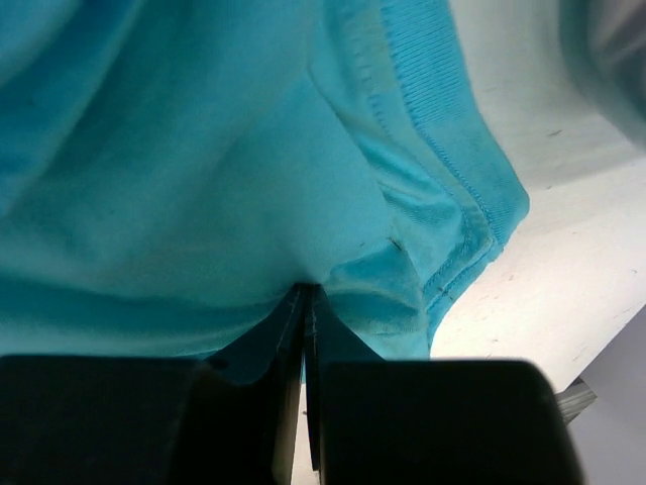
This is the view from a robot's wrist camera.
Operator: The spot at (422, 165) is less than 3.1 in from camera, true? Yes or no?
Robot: No
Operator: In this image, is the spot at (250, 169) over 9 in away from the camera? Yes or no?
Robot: No
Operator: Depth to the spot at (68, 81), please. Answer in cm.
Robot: 7.8
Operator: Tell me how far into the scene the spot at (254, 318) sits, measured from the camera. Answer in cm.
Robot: 14.4
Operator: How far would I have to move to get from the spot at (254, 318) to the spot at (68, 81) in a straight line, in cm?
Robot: 9.2
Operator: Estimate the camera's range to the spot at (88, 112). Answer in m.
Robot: 0.084
